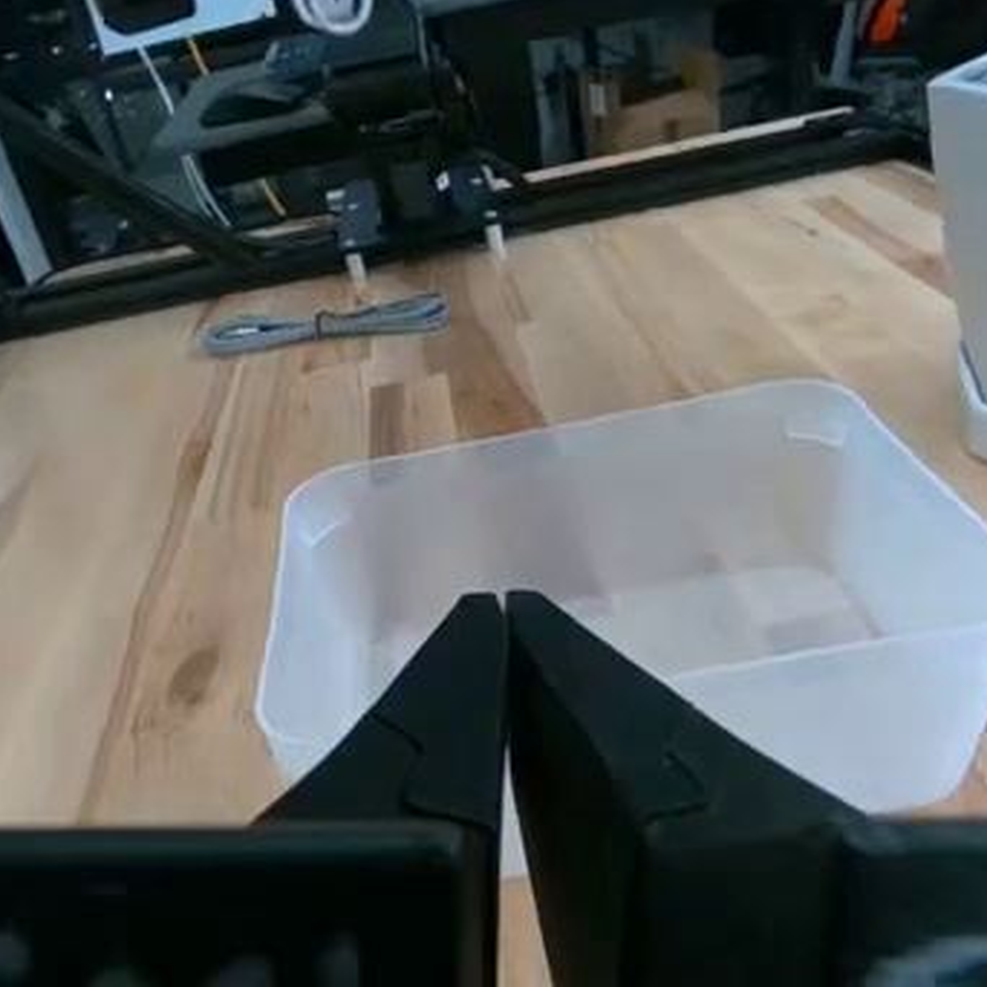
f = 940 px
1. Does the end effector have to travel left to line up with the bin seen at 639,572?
Nope
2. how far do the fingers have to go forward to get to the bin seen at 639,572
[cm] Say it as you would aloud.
Twenty-two centimetres
